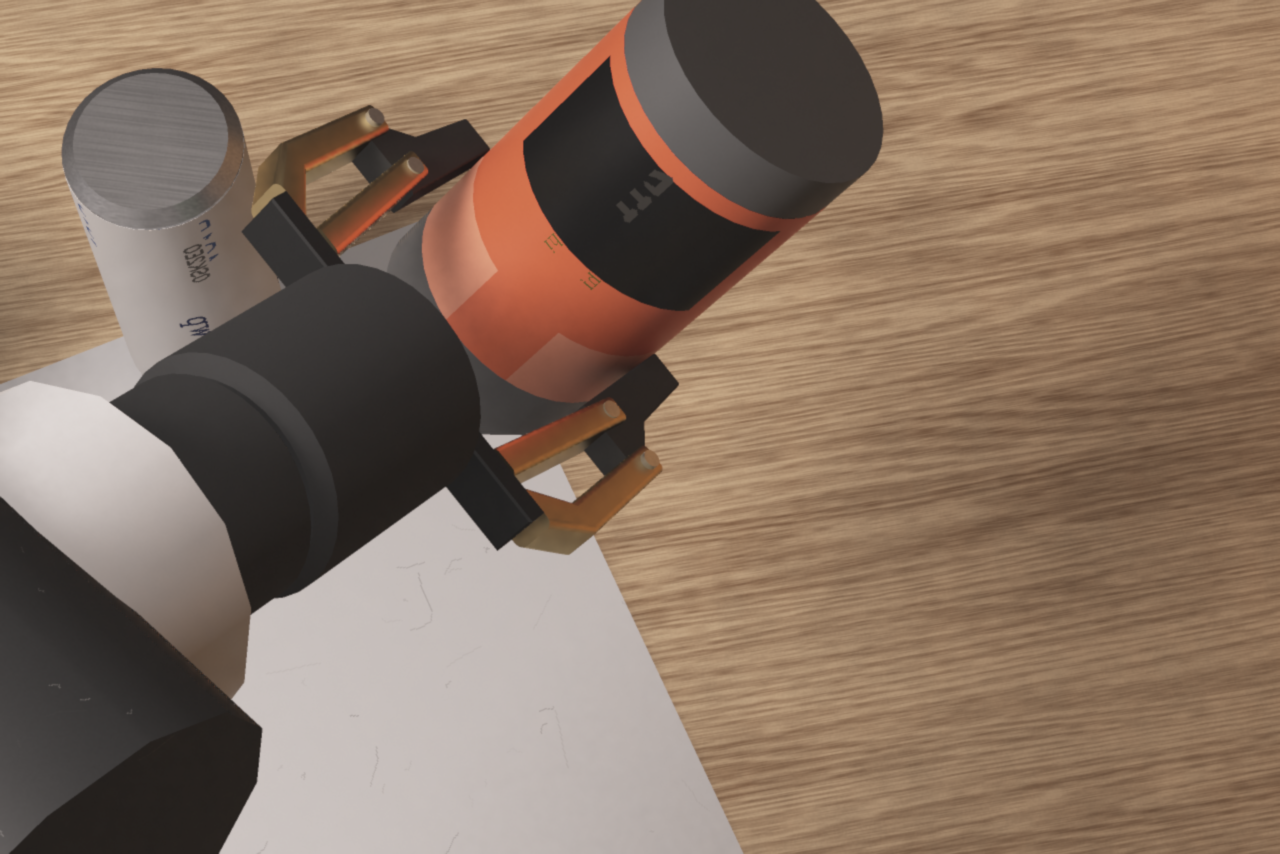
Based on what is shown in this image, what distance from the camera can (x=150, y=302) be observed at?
0.887 meters

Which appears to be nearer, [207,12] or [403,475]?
[403,475]

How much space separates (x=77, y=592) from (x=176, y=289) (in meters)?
0.375

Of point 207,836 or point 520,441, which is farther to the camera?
point 520,441

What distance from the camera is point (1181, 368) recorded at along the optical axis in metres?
0.969

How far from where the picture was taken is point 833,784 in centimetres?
91.2

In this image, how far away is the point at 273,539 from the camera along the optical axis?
1.933ft

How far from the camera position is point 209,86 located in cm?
85.6

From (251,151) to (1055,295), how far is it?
27.8 centimetres

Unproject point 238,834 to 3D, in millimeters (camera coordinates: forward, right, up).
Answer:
(903, -124, -126)

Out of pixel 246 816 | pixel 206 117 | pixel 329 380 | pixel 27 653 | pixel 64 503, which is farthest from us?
pixel 246 816

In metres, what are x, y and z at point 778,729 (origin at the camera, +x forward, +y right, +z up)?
(0.919, 0.044, -0.095)

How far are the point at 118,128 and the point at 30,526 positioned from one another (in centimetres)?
34.2

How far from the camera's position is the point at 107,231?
849 mm

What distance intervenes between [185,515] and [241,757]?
0.165 ft

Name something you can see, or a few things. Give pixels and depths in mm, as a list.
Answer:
- bottle (640, 195): 662 mm

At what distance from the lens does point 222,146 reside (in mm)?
846

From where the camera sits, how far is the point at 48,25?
3.333 feet
